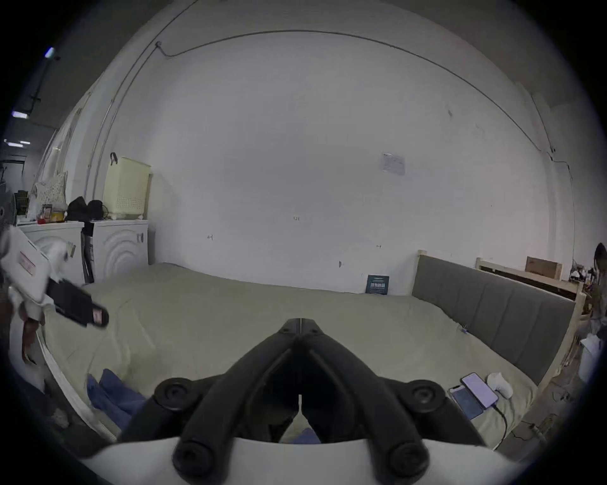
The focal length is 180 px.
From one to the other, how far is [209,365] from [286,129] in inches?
55.50

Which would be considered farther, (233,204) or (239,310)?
(233,204)

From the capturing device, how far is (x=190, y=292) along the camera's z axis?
0.800 m

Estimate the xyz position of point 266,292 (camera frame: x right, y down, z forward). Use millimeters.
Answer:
(-218, 292, 1012)

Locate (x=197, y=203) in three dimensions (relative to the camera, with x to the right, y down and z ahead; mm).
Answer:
(-813, -303, 1208)

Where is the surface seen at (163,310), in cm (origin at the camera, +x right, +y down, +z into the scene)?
(-58.0, 28.0, 56.1)

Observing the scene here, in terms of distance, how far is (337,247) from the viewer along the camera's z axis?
3.965 feet

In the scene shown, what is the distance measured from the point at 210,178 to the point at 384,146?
134.4 centimetres

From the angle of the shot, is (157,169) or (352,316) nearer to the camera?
(352,316)

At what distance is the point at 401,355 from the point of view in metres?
0.482

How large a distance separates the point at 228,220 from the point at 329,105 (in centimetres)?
117.6

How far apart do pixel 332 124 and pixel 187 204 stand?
126.9cm

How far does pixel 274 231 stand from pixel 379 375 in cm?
102.4

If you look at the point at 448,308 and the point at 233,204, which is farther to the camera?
the point at 233,204

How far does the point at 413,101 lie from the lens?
3.543 feet

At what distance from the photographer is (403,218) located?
1183 mm

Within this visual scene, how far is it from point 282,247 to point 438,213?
4.122 ft

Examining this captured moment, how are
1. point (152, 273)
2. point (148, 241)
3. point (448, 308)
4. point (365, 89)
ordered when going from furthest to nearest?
point (148, 241)
point (365, 89)
point (152, 273)
point (448, 308)

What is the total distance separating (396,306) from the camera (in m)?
0.919

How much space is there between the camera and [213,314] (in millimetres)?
650

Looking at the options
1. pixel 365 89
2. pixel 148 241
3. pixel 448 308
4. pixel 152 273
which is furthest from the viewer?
pixel 148 241

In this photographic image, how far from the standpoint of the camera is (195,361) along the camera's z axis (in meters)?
0.373

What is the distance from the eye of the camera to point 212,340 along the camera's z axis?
1.590ft
